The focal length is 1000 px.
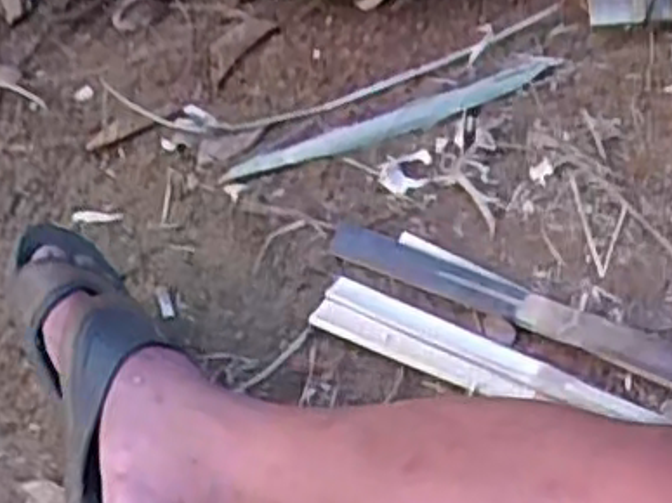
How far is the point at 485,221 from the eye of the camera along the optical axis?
81.3 centimetres

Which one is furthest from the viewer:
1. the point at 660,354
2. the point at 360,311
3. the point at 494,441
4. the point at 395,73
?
the point at 395,73

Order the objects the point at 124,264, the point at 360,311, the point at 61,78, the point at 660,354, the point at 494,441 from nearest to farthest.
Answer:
the point at 494,441
the point at 660,354
the point at 360,311
the point at 124,264
the point at 61,78

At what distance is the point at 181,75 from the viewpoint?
3.370 feet

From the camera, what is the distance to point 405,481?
20.34 inches

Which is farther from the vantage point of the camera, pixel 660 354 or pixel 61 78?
pixel 61 78

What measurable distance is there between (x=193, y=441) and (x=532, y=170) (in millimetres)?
384

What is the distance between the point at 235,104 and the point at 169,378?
414mm

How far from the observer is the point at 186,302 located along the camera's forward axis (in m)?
0.813

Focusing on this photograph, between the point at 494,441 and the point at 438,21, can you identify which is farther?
the point at 438,21

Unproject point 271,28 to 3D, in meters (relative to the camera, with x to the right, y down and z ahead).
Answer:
(-0.064, -0.225, 1.026)

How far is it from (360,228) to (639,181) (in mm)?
236

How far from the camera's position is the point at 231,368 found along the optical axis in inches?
30.12

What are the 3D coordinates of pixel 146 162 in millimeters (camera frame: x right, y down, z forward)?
(-173, -82, 935)

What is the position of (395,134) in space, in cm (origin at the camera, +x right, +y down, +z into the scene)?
(5.3, -10.5, 89.9)

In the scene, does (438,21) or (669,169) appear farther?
(438,21)

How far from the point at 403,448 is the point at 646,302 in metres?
0.300

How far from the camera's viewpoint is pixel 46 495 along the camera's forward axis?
72.3cm

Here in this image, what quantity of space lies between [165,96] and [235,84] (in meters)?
0.069

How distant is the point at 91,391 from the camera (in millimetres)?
675

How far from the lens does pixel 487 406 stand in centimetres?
54.1

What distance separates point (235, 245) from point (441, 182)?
0.598 ft

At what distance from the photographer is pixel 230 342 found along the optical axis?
2.573 ft
